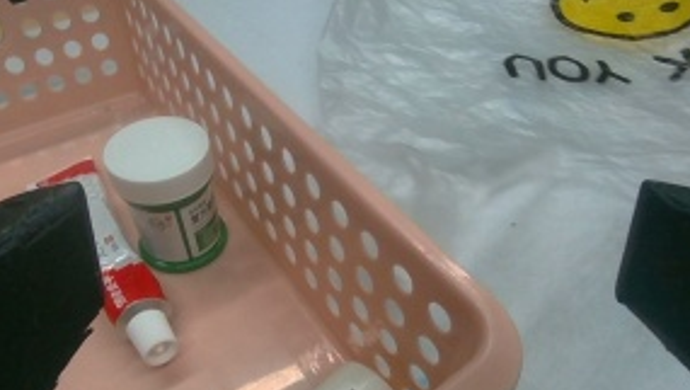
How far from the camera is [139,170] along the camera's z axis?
193mm

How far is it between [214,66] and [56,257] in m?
0.147

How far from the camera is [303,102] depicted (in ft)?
1.048

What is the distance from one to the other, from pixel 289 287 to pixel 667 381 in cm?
15.1

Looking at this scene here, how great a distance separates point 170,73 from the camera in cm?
25.7

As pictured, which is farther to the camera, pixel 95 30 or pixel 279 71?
pixel 279 71

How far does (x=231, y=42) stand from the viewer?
368 mm

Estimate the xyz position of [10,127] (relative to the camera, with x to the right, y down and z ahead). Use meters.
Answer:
(-0.185, -0.037, 0.289)

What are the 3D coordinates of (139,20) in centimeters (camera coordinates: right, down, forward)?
(-10.4, -8.7, 26.8)

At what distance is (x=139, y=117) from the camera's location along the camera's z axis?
12.07 inches

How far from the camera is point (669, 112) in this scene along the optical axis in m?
0.318

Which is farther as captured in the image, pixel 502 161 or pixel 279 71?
pixel 279 71

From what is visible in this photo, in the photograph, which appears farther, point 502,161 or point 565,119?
point 565,119

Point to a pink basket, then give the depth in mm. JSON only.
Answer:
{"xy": [427, 316], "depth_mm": 140}

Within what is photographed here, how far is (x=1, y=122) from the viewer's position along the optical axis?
0.285 meters

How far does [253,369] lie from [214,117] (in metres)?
0.106

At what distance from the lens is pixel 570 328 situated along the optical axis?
0.698ft

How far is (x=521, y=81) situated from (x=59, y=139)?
276 millimetres
